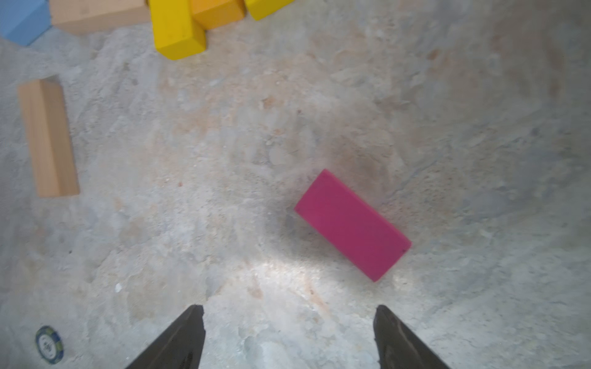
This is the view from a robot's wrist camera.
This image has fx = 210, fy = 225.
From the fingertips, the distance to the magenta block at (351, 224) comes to 0.055 m.
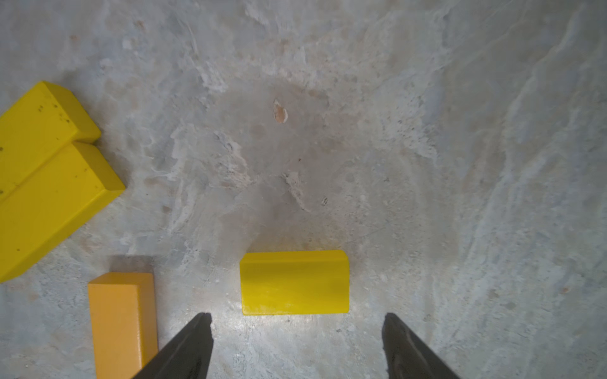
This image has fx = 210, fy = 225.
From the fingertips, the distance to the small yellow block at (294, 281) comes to 0.021 m.
